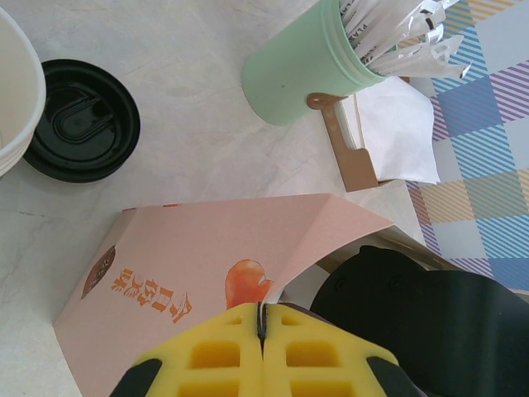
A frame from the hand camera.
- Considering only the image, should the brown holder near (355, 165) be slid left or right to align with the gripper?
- Left
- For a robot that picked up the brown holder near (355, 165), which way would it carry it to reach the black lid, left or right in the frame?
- Left
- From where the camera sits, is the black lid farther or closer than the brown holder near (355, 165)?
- Closer
